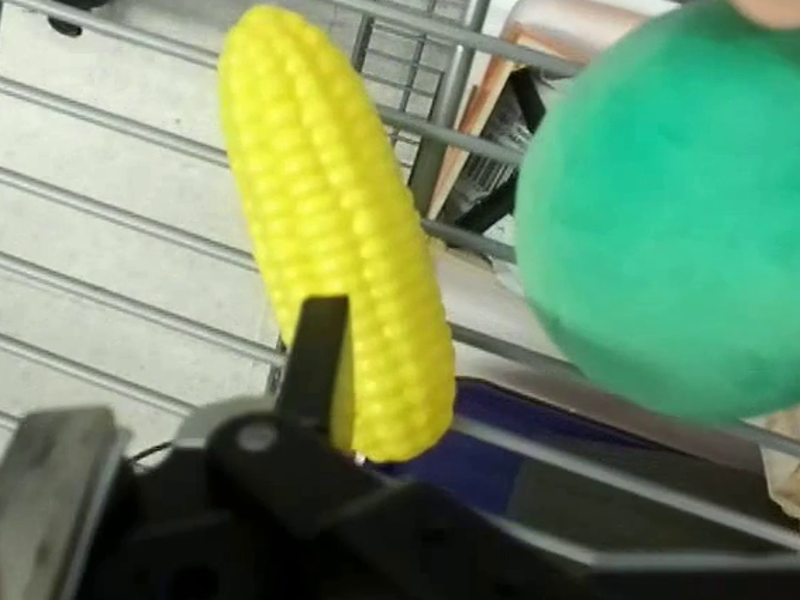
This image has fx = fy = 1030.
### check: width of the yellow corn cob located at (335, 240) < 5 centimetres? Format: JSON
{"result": true}

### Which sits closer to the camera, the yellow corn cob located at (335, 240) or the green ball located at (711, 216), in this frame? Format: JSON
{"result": "green ball"}

